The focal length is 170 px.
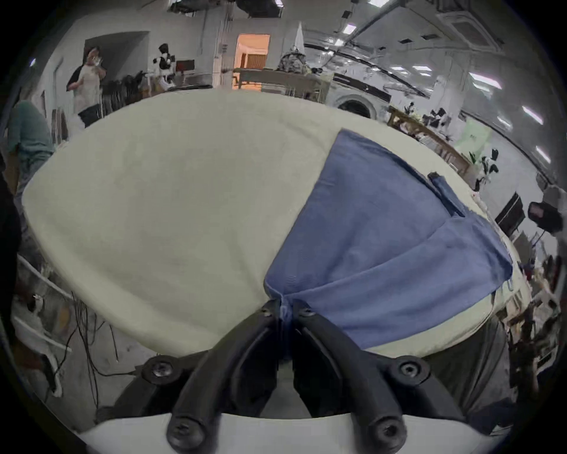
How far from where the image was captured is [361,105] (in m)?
1.178

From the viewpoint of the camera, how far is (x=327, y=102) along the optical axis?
1208 mm

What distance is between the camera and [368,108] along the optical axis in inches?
46.35

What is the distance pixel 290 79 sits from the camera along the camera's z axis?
1.129m

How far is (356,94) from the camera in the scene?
109.2 centimetres

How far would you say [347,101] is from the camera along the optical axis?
3.857ft
